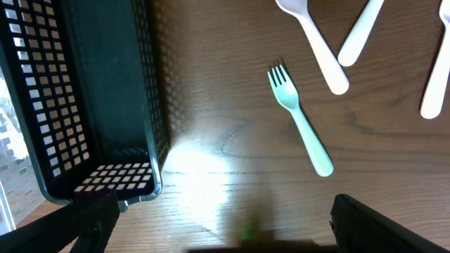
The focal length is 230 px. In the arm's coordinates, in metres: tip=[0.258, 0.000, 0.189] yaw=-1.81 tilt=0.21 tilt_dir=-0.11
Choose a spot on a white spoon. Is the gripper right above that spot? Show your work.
White spoon: at (356, 39)
Spot straight below the gripper: (228, 117)
Error right in the image ~ 0.146 m
Error up in the image ~ 0.095 m
Image right, in the arm's axes = (cos(yaw), sin(yaw)) = (cos(-1.81), sin(-1.81)) = (-0.237, -0.972)
Image up, in the arm's axes = (-sin(yaw), cos(yaw)) = (0.972, -0.237)
Move = error right * image right + error up * image up = 0.146 * (-0.237, -0.972) + 0.095 * (0.972, -0.237) = (0.058, -0.164) m
Goal = tip + move = (0.258, 0.000) + (0.058, -0.164) = (0.316, -0.164) m
Length of the move = sqrt(0.058**2 + (-0.164)**2) = 0.174 m
Lined up (within 0.02 m)? 0.174 >= 0.02, so no
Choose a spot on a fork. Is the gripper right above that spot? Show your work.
Fork: at (285, 91)
Spot straight below the gripper: (228, 117)
Error right in the image ~ 0.069 m
Error up in the image ~ 0.035 m
Image right, in the arm's axes = (cos(yaw), sin(yaw)) = (cos(-1.81), sin(-1.81)) = (-0.237, -0.972)
Image up, in the arm's axes = (-sin(yaw), cos(yaw)) = (0.972, -0.237)
Move = error right * image right + error up * image up = 0.069 * (-0.237, -0.972) + 0.035 * (0.972, -0.237) = (0.018, -0.075) m
Goal = tip + move = (0.258, 0.000) + (0.018, -0.075) = (0.276, -0.075) m
Length of the move = sqrt(0.018**2 + (-0.075)**2) = 0.077 m
Lined up (within 0.02 m)? 0.077 >= 0.02, so no
